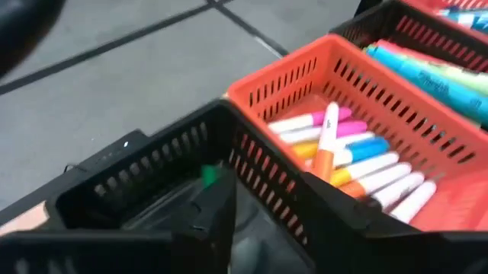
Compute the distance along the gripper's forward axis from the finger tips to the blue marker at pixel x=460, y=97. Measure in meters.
0.101 meters.
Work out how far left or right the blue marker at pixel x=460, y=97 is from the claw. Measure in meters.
Right: 0.163 meters.
